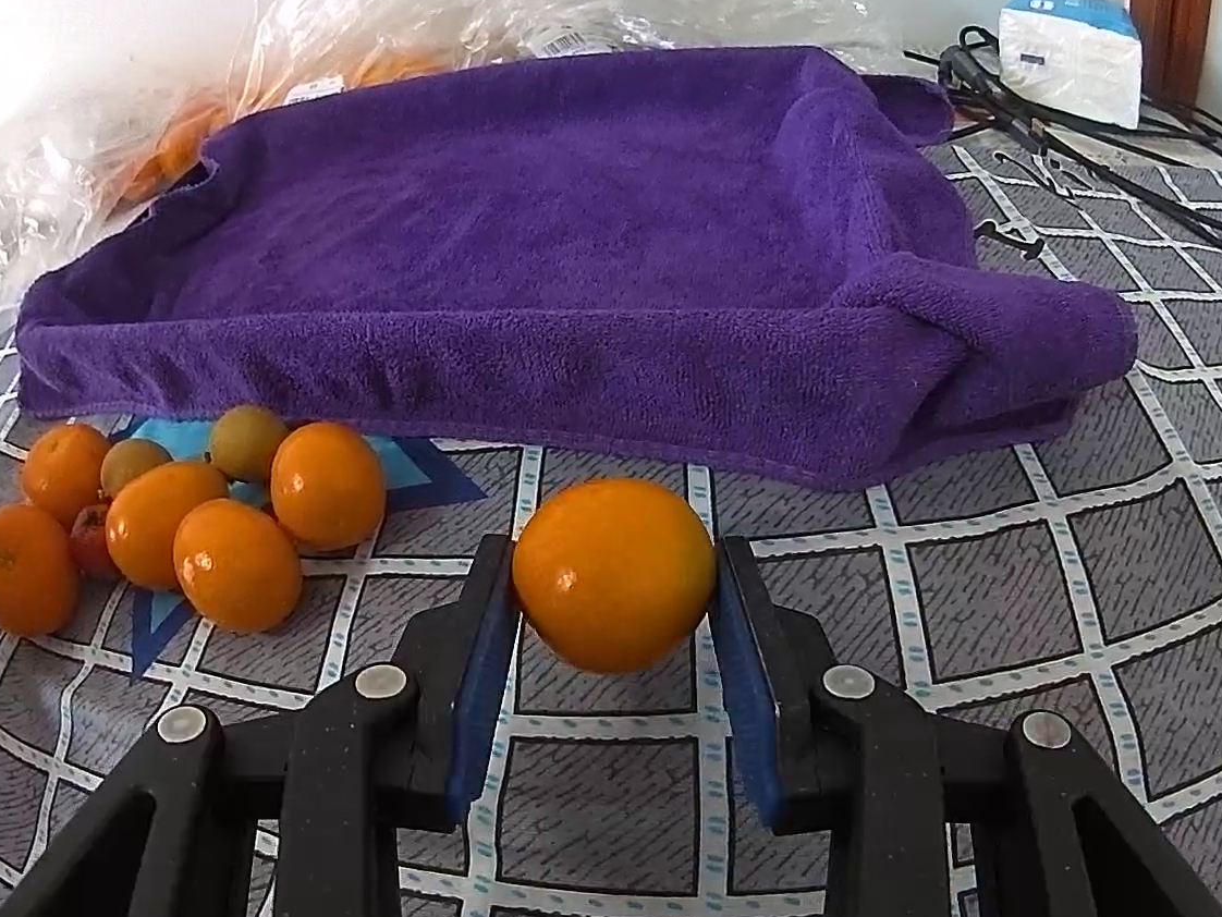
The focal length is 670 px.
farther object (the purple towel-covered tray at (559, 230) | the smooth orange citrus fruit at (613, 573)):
the purple towel-covered tray
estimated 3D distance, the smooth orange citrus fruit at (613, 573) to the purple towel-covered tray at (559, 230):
6.7 inches
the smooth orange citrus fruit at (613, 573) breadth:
1.3 inches
